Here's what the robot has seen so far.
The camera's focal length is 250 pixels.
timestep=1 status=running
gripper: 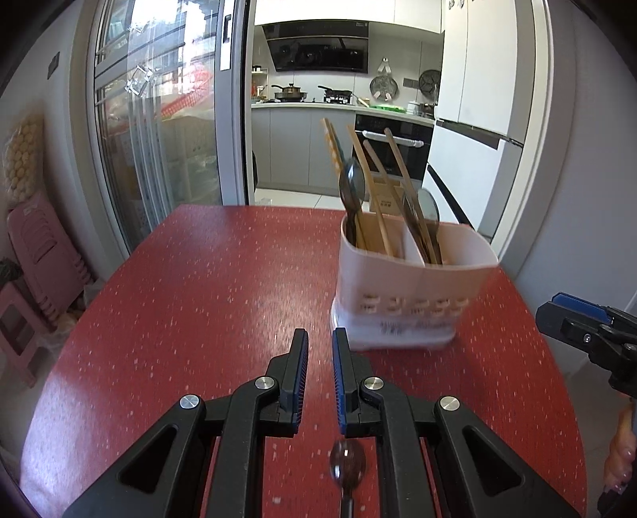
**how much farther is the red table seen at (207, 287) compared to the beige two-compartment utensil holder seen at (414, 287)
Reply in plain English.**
Around 130 mm, I think.

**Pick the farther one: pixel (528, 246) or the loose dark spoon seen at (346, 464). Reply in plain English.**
It's pixel (528, 246).

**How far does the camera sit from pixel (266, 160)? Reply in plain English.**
I'd estimate 1908 mm.

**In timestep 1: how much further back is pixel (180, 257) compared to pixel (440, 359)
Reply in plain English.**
About 127 mm.

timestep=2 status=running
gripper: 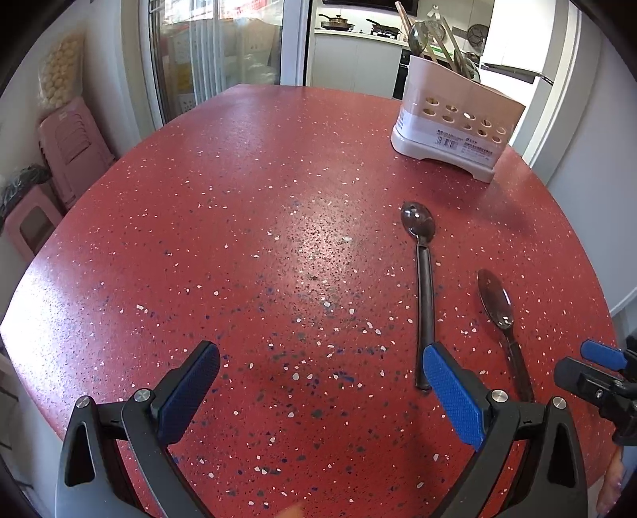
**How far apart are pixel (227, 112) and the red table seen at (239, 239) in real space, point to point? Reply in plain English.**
Close to 326 mm.

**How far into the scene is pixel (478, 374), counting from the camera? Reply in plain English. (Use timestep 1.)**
Pixel (478, 374) sits about 236 mm away.

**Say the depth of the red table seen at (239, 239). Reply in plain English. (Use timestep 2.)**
The depth is 172 mm.

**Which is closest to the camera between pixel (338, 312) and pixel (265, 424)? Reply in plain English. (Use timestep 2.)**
Pixel (265, 424) sits closer.

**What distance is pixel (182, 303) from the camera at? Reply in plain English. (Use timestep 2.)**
Its depth is about 138 mm.

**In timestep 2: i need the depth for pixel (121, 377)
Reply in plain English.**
103 mm.

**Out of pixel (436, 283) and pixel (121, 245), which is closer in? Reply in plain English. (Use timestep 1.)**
Pixel (436, 283) is nearer.

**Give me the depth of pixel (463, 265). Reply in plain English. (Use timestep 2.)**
About 174 mm from the camera.

